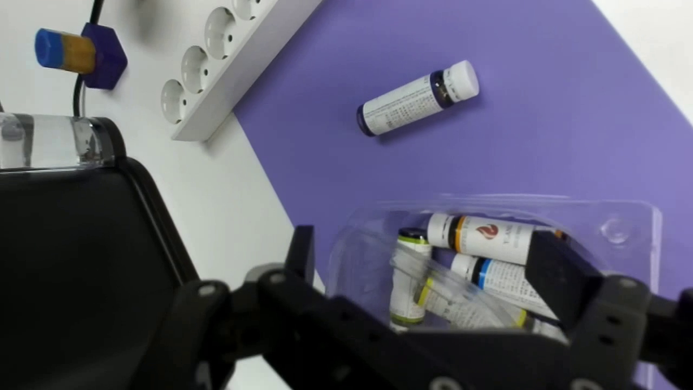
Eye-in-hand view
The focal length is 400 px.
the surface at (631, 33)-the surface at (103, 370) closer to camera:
The surface at (631, 33).
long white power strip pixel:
(249, 73)
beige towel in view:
N.
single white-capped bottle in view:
Y.
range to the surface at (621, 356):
0.080 m.
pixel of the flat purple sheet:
(509, 141)
